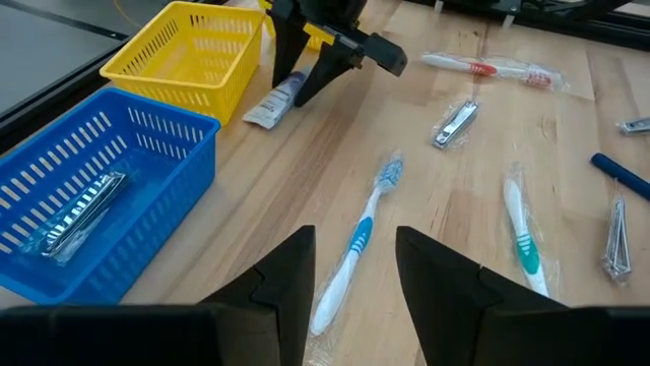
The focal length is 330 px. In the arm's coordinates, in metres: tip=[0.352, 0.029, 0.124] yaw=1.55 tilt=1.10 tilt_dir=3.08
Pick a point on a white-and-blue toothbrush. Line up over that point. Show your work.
White-and-blue toothbrush: pixel (389, 176)
Spot straight below the gripper: (330, 357)
Gap right in the picture ≈ 0.050 m
Gap up in the picture ≈ 0.140 m
Picture right, in the arm's axes = (cos(yaw), sin(yaw)) = (cos(1.55), sin(1.55)) = (0.021, 1.000)
Picture up, in the arm's axes = (-sin(yaw), cos(yaw)) = (-1.000, 0.021)
Move = gap right × picture right + gap up × picture up = 0.050 × (0.021, 1.000) + 0.140 × (-1.000, 0.021) = (-0.139, 0.053) m
Target = tip + move = (0.352, 0.029) + (-0.139, 0.053) = (0.213, 0.082) m
Distance to move = √((-0.139)² + 0.053²) = 0.149 m
Already lined up (within 0.02 m)? 0.149 ≥ 0.02, so no
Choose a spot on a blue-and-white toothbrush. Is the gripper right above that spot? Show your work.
Blue-and-white toothbrush: pixel (526, 248)
Spot straight below the gripper: (330, 357)
Gap right in the picture ≈ 0.147 m
Gap up in the picture ≈ 0.073 m
Picture right, in the arm's axes = (cos(yaw), sin(yaw)) = (cos(1.55), sin(1.55)) = (0.021, 1.000)
Picture up, in the arm's axes = (-sin(yaw), cos(yaw)) = (-1.000, 0.021)
Move = gap right × picture right + gap up × picture up = 0.147 × (0.021, 1.000) + 0.073 × (-1.000, 0.021) = (-0.070, 0.149) m
Target = tip + move = (0.352, 0.029) + (-0.070, 0.149) = (0.282, 0.178) m
Distance to move = √((-0.070)² + 0.149²) = 0.165 m
Lined up (within 0.02 m)? 0.165 ≥ 0.02, so no
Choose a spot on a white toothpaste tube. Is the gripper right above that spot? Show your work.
White toothpaste tube: pixel (267, 113)
Spot straight below the gripper: (330, 357)
Gap right in the picture ≈ -0.063 m
Gap up in the picture ≈ 0.215 m
Picture right, in the arm's axes = (cos(yaw), sin(yaw)) = (cos(1.55), sin(1.55)) = (0.021, 1.000)
Picture up, in the arm's axes = (-sin(yaw), cos(yaw)) = (-1.000, 0.021)
Move = gap right × picture right + gap up × picture up = -0.063 × (0.021, 1.000) + 0.215 × (-1.000, 0.021) = (-0.216, -0.058) m
Target = tip + move = (0.352, 0.029) + (-0.216, -0.058) = (0.136, -0.029) m
Distance to move = √((-0.216)² + (-0.058)²) = 0.224 m
Lined up (within 0.02 m)? 0.224 ≥ 0.02, so no
